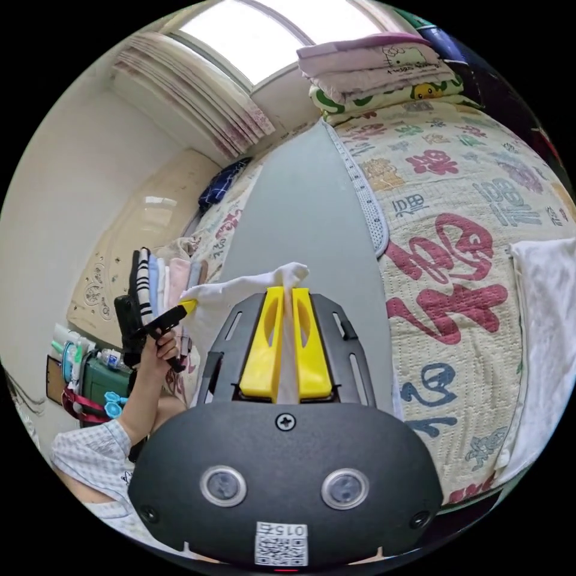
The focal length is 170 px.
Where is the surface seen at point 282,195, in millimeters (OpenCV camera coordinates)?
(-10, -440, 685)

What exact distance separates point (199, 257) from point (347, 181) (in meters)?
0.963

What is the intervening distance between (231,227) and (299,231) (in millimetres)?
563

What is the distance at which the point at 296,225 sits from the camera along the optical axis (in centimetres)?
52.8

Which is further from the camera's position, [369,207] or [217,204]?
[217,204]

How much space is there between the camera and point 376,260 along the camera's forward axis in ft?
1.058

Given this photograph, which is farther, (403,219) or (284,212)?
(284,212)

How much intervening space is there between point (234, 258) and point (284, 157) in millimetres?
891

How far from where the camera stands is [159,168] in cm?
144.5

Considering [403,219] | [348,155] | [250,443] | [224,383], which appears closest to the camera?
[250,443]

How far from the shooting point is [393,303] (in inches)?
11.29

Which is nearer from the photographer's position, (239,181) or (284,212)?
(284,212)

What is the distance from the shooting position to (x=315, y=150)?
0.751 meters

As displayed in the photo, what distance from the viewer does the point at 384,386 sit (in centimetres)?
22.4

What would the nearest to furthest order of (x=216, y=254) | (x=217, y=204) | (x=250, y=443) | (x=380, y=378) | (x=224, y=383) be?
(x=250, y=443)
(x=224, y=383)
(x=380, y=378)
(x=216, y=254)
(x=217, y=204)

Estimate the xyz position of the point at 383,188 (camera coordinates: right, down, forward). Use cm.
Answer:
(29.7, -31.7, 40.1)

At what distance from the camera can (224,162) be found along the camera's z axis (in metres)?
1.930

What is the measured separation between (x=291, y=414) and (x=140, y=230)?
2.064m

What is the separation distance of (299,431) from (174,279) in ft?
2.841

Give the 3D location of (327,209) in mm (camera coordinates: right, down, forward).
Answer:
(131, -259, 477)

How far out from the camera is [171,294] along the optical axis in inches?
26.57

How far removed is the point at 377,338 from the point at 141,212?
2.218 metres

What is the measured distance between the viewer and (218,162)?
1.951 m
